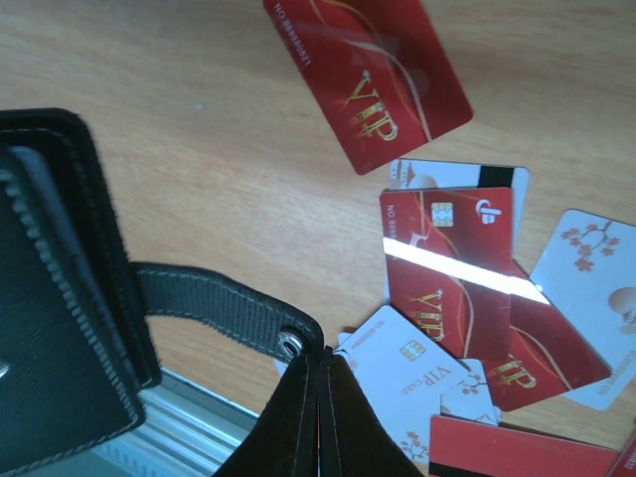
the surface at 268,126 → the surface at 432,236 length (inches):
3.6
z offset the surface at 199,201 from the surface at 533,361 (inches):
1.6
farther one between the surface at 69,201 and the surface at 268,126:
surface at 268,126
